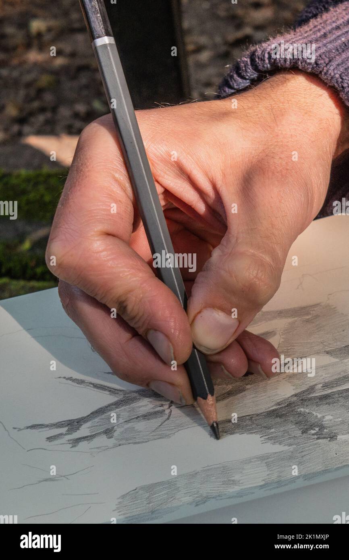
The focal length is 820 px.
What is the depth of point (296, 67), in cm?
33.3
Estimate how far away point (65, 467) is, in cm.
26.9
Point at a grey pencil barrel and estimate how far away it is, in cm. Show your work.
Pixel: (146, 191)
Opposite edges: (103, 37), (204, 395)
Span in the image = √((204 − 103)² + (395 − 37)²) = 372 px
Actual span ≈ 12.8 cm
Distance = focal length × actual span / span in the image = 820 × 12.8 / 372 = 28.2 cm
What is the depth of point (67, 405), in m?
0.294
